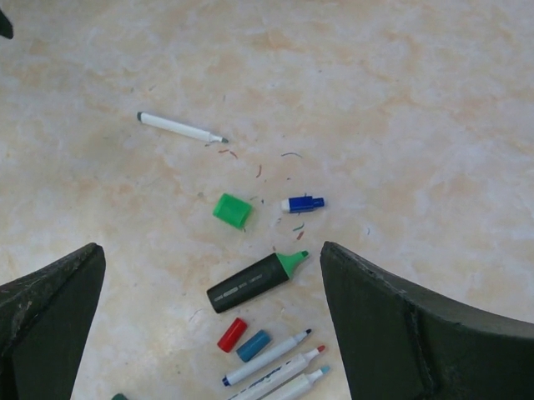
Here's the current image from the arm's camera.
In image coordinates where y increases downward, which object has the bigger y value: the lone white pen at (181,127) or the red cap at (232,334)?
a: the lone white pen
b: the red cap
b
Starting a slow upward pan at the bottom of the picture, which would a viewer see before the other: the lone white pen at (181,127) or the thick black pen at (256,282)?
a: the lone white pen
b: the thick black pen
b
